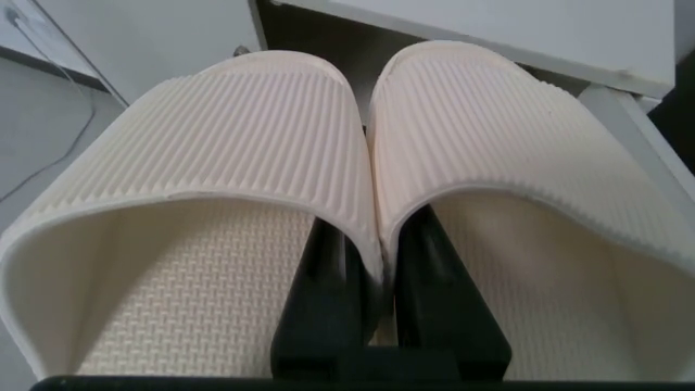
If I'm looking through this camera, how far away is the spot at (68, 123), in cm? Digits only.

117.9

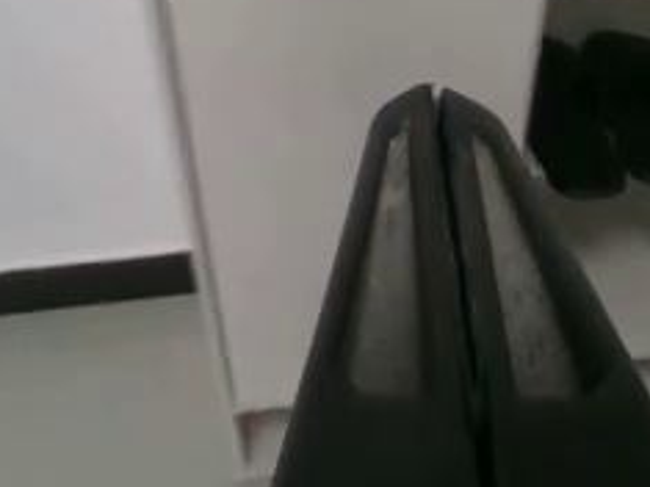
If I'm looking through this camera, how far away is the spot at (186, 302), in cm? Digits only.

116.9

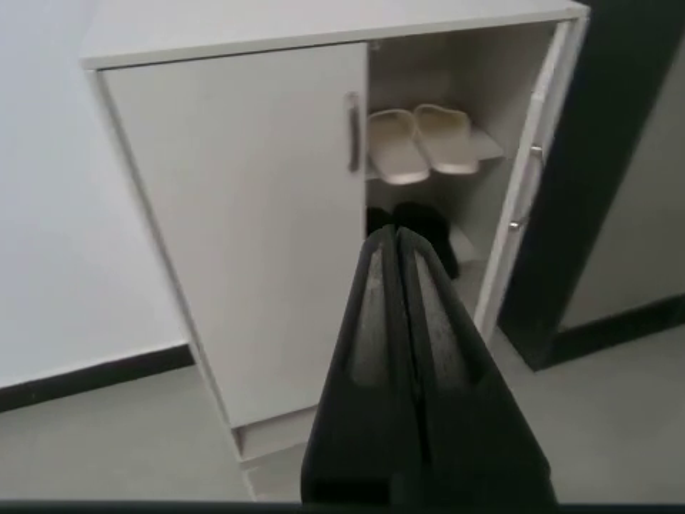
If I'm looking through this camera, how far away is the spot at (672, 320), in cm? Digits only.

113.7

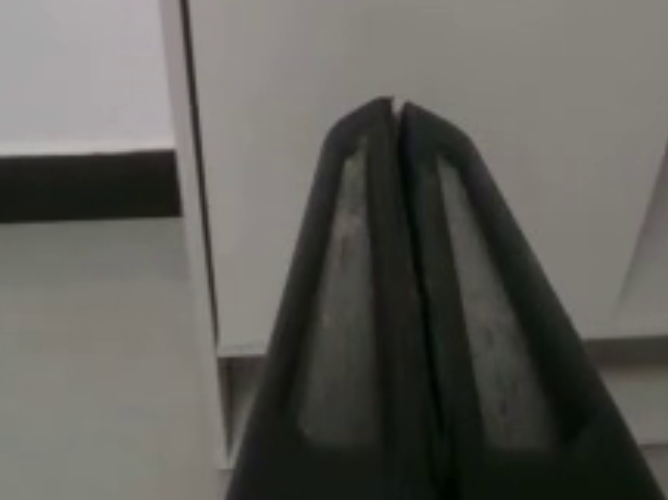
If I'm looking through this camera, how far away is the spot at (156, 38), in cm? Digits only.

79.7

